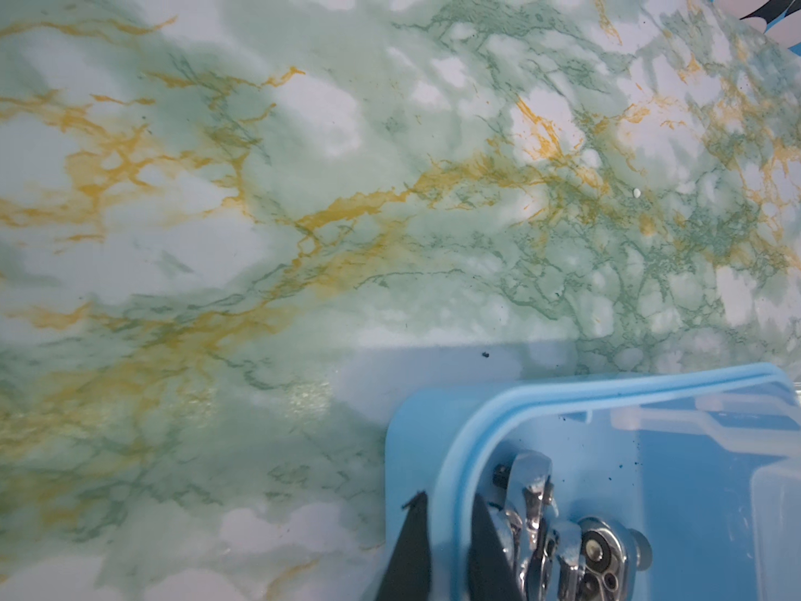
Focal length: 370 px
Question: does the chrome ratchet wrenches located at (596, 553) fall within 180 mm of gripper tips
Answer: yes

